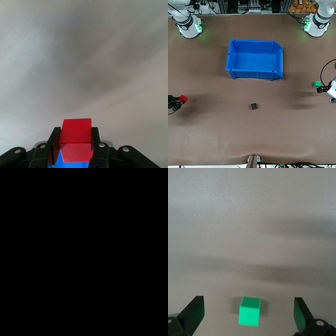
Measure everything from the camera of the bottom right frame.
Measured from the fingertips, the green cube at (250, 310) is 112 millimeters away.
